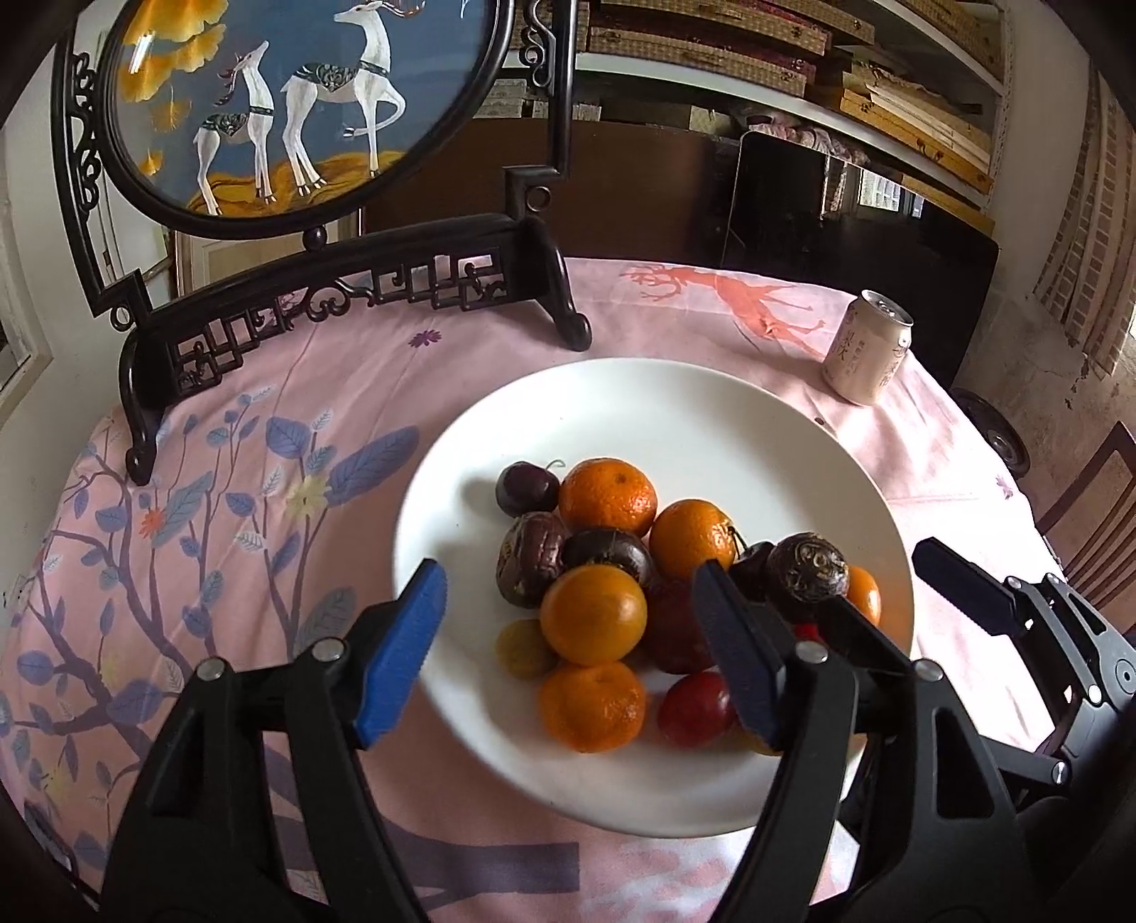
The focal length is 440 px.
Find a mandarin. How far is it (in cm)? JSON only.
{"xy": [601, 491], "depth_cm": 18.8}
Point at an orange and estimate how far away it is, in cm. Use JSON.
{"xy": [593, 709], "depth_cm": 12.7}
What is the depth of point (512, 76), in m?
0.725
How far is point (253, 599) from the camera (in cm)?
17.1
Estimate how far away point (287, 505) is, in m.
0.211
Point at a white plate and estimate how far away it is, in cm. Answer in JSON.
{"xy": [708, 434], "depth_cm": 26.3}
